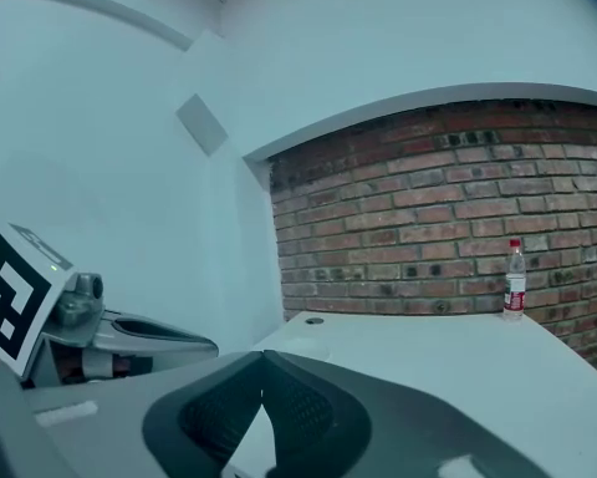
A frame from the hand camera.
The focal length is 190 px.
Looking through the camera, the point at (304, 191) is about 75.1 cm away.
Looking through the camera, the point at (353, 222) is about 66.1 cm away.
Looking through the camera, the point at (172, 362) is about 9.7 cm away.
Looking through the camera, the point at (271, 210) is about 81.5 cm away.
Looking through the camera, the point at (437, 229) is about 53.9 cm away.
